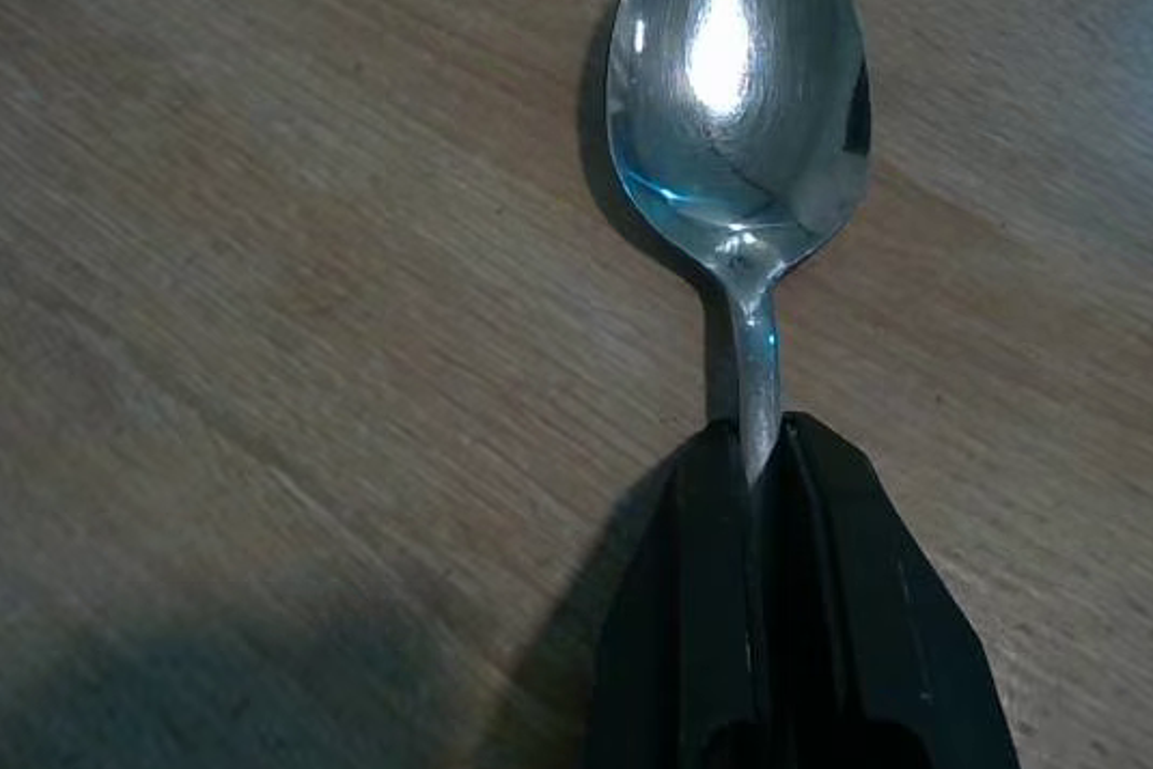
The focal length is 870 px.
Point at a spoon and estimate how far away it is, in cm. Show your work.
Position in the image: (738, 95)
Endpoints: (624, 184), (864, 157)
Size in pixels = √((864 - 624)² + (184 - 157)²) = 242 px
Physical size ≈ 3.1 cm
Distance = focal length · physical size / size in pixels = 870 · 3.1 / 242 = 11.1 cm
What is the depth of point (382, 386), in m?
0.10
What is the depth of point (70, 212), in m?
0.11
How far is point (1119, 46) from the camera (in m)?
0.13
